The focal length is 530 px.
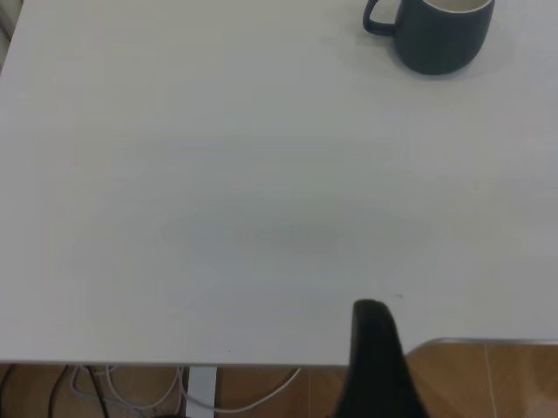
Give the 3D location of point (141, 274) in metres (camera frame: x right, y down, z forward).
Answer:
(-0.132, 0.055, 0.494)

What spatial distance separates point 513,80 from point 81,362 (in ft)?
1.693

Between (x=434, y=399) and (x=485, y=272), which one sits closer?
(x=485, y=272)

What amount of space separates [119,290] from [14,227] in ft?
0.411

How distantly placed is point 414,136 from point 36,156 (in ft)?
1.272

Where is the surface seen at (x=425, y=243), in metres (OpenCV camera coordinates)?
(0.132, 0.027, 0.505)

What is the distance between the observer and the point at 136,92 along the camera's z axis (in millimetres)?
580

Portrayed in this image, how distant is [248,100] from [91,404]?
1.143m

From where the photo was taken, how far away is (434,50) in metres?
0.545

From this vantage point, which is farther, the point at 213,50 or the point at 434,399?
the point at 434,399

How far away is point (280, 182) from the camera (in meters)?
0.533

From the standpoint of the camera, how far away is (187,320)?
47.6 centimetres

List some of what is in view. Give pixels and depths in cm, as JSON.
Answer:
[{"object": "grey cup", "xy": [436, 30], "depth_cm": 52.0}]

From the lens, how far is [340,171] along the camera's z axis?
53.7 cm

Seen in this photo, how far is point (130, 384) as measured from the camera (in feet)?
4.681

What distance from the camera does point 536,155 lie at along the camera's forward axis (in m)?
0.542

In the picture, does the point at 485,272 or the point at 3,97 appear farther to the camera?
the point at 3,97

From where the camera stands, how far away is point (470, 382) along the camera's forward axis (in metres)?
1.384
